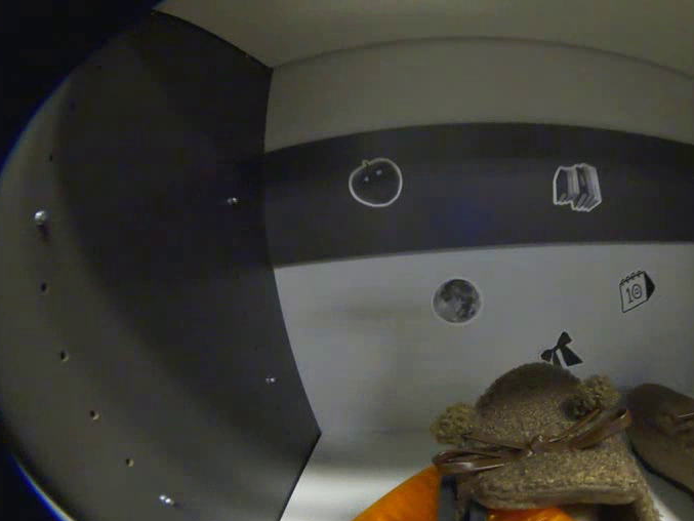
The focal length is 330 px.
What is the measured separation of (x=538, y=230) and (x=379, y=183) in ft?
0.456

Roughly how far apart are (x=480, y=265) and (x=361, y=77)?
8.74 inches

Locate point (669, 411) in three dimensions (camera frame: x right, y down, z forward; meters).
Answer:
(0.241, 0.130, 0.132)

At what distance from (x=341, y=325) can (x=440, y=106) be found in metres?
0.233

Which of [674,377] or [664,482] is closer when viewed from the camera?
[664,482]

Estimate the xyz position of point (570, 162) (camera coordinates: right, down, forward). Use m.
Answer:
(0.175, -0.103, 0.217)

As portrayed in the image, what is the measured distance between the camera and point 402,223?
0.265 m

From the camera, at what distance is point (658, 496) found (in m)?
0.095

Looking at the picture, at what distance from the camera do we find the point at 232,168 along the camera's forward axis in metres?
0.246

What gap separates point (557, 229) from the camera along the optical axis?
228 mm

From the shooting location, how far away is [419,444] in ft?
0.889

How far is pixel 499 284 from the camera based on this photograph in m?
0.249

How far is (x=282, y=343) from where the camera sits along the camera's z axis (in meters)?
0.299

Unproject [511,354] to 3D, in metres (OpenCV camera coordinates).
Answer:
(0.143, 0.094, 0.252)

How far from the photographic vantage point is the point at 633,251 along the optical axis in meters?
0.207

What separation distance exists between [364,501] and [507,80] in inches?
16.83

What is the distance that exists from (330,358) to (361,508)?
0.159 metres

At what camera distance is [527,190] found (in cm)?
23.2

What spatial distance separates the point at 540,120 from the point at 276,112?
23.6 centimetres

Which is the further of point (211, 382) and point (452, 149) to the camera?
point (452, 149)

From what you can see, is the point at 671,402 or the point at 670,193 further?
the point at 670,193
